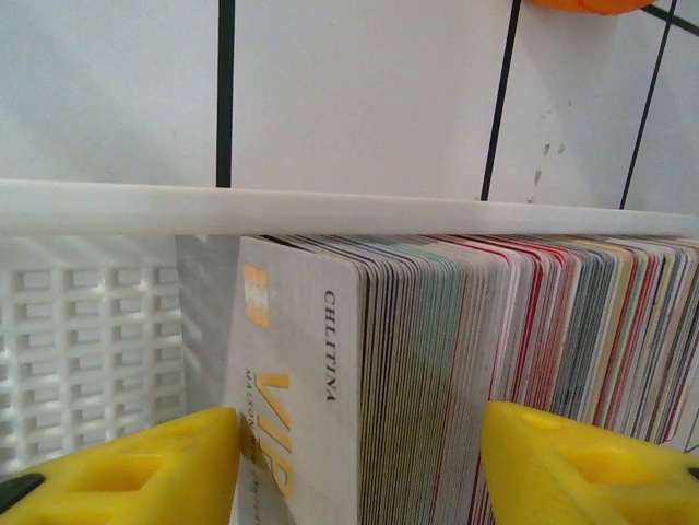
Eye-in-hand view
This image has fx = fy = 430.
foreground pick, point (x=421, y=72) vs point (x=211, y=413): Point (x=211, y=413).
point (x=339, y=506) depth: 8.3 cm.
3D dist point (x=299, y=275) to point (x=421, y=72): 9.3 cm.
deeper of point (x=397, y=63) and point (x=299, y=275): Point (x=397, y=63).
